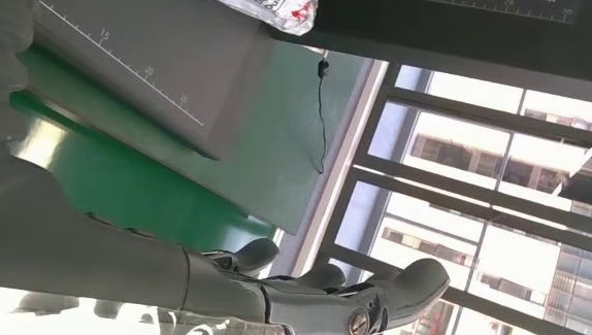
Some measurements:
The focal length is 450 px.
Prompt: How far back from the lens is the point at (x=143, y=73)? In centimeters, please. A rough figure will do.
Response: 30

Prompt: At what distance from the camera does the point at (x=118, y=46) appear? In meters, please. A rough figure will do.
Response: 0.27

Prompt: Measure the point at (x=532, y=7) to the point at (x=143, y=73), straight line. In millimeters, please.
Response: 274

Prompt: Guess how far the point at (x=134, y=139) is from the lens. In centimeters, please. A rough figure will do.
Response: 34

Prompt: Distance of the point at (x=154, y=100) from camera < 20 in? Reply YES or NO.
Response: YES.

